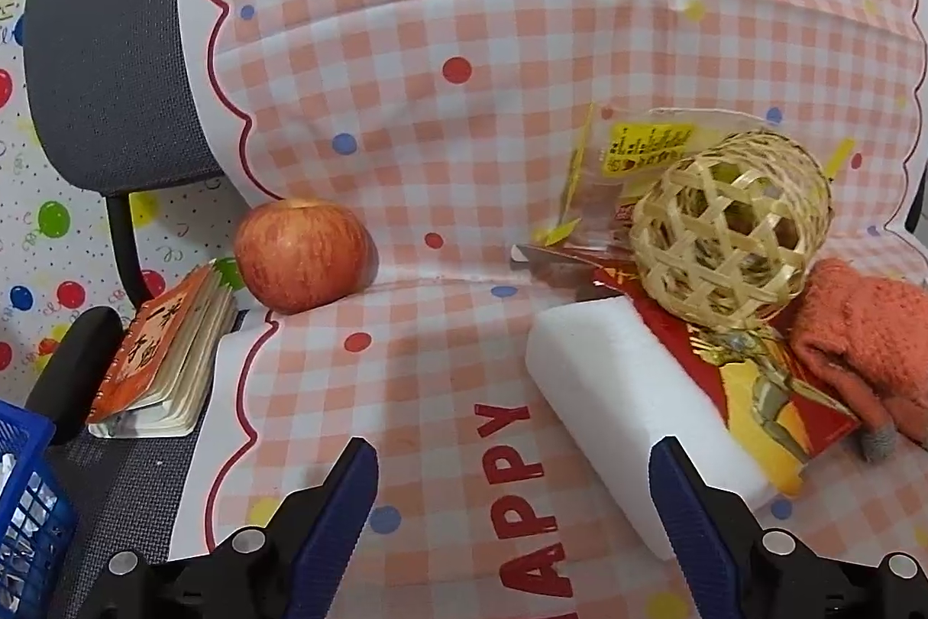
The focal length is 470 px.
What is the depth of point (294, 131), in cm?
23.6
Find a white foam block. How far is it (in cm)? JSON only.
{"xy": [602, 370], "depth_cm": 15.9}
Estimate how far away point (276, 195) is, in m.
0.270
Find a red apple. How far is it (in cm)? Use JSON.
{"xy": [300, 252], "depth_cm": 23.9}
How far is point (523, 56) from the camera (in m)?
0.221
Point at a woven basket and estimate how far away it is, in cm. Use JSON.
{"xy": [725, 238], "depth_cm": 14.9}
